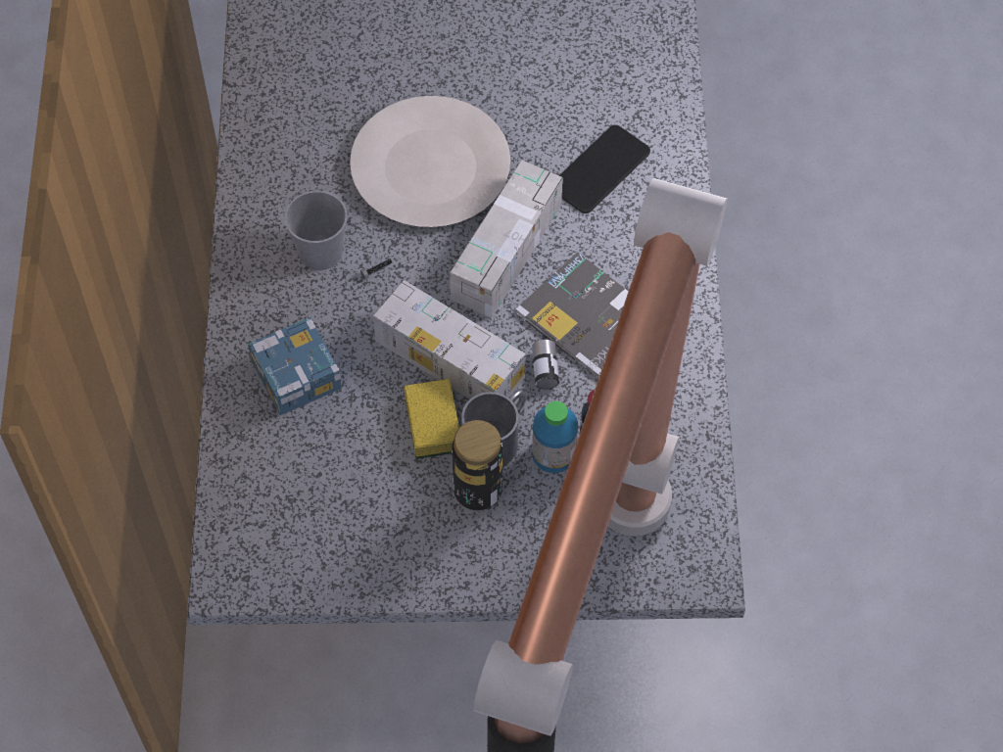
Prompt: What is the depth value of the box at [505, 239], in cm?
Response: 280

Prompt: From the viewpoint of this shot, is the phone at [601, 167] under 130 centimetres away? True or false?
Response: False.

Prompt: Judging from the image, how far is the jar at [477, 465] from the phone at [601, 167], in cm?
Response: 59

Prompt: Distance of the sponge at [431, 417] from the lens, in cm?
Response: 270

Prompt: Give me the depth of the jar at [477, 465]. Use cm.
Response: 255

